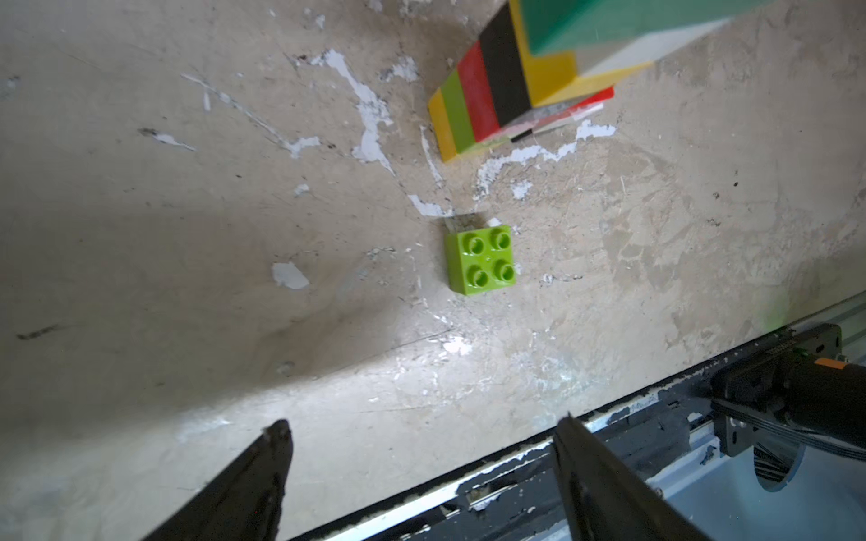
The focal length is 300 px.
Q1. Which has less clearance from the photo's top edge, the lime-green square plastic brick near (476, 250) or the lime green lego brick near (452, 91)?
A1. The lime green lego brick.

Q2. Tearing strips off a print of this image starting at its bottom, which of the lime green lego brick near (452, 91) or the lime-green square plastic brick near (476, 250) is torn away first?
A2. The lime-green square plastic brick.

